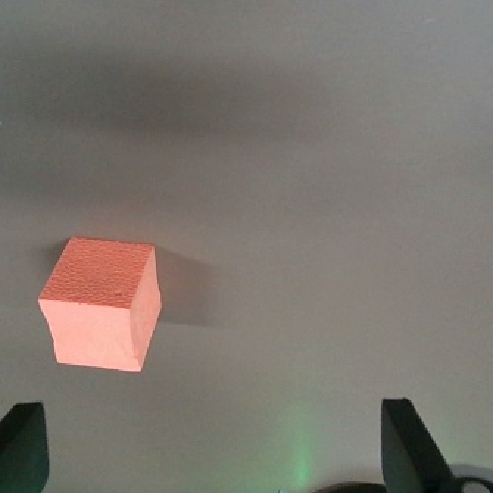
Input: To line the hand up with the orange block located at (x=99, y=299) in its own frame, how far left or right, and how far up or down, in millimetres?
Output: 84 millimetres to the left, then 24 millimetres down
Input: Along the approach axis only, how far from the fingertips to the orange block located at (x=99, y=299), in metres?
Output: 0.194 metres
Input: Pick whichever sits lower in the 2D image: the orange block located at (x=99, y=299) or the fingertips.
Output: the fingertips
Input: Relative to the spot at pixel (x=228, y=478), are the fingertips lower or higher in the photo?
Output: higher
